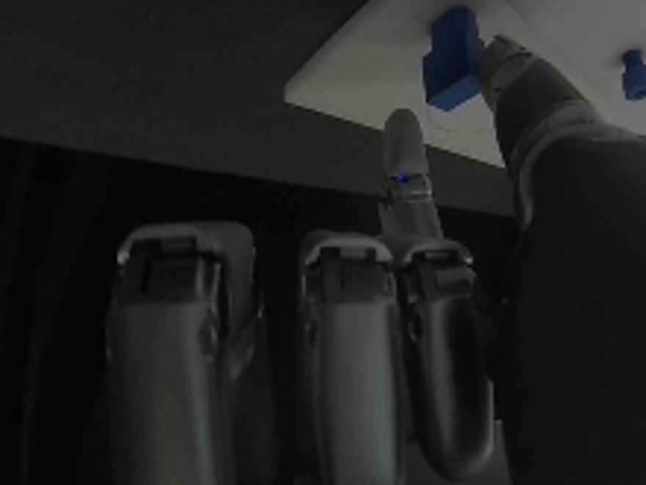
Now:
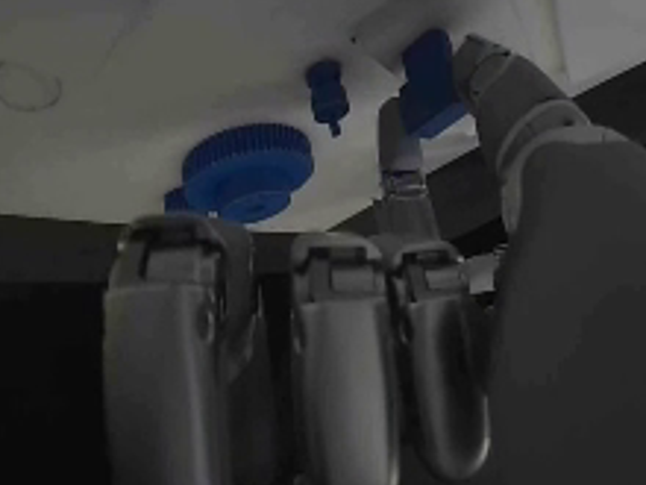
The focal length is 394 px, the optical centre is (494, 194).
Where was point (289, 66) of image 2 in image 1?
out of view
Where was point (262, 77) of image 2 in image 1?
out of view
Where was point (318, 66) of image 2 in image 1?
out of view
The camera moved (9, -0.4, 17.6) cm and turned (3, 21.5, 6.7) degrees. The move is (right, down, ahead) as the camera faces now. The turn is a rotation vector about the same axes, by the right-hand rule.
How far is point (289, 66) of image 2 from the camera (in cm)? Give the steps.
In image 1: out of view, so can't triangulate
Depth ≈ 12.7 cm
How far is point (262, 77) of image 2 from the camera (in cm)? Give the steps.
In image 1: out of view, so can't triangulate
Depth ≈ 12.4 cm
